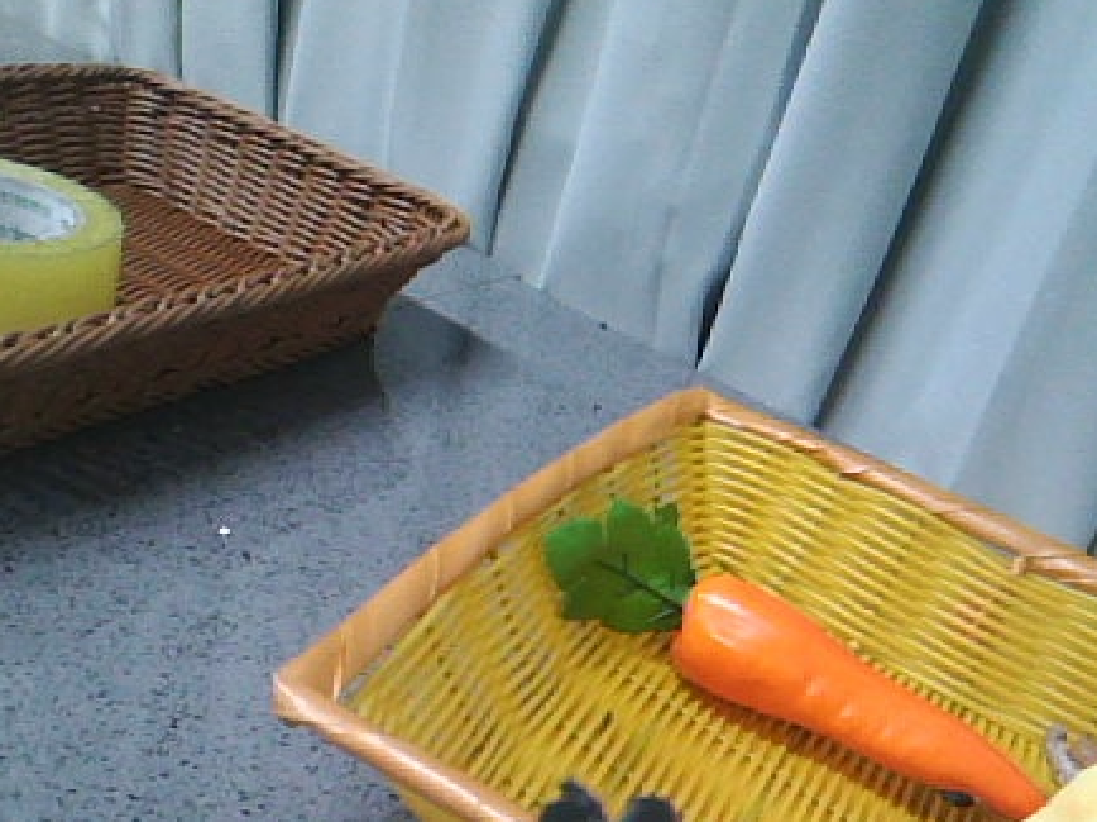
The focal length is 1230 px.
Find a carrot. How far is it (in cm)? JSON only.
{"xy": [749, 648], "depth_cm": 41.9}
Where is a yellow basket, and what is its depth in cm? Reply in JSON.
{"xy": [458, 686], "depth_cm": 36.2}
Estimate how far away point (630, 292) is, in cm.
72.4
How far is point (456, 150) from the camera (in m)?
0.77
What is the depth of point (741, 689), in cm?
42.1
